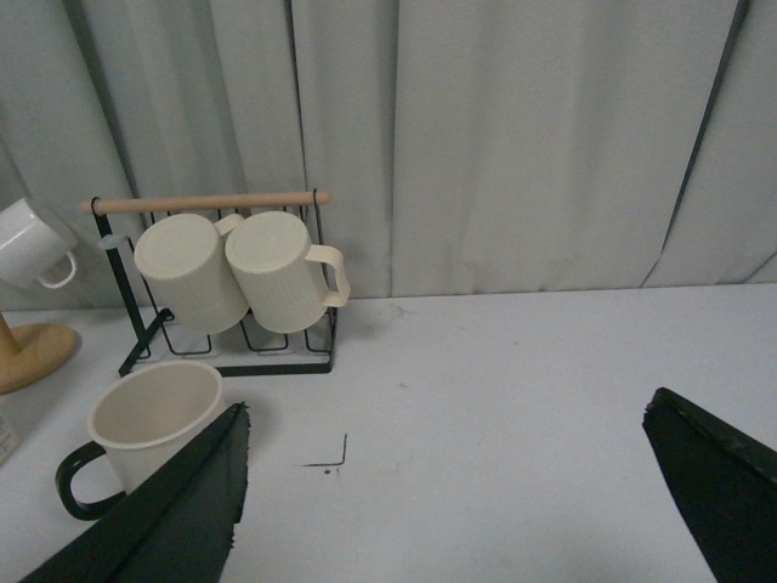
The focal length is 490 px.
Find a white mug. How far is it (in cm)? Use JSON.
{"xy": [37, 239], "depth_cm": 48.4}
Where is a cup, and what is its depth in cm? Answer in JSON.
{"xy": [163, 403], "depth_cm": 40.8}
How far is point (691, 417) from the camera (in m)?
0.086
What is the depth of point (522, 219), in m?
0.577
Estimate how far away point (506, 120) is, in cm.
50.3
